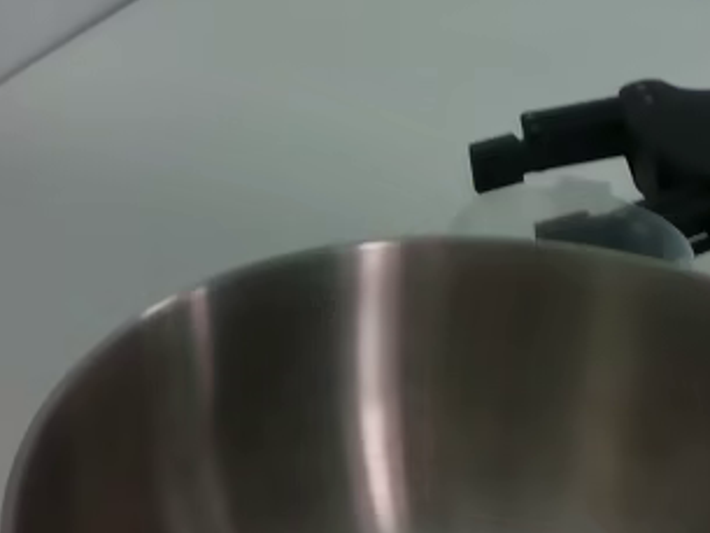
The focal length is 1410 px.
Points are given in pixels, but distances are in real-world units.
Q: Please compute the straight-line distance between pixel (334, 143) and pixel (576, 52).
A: Approximately 7.3 in.
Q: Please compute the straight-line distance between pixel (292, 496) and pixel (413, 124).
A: Approximately 13.0 in.
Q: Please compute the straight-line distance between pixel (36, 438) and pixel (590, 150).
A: Approximately 11.5 in.
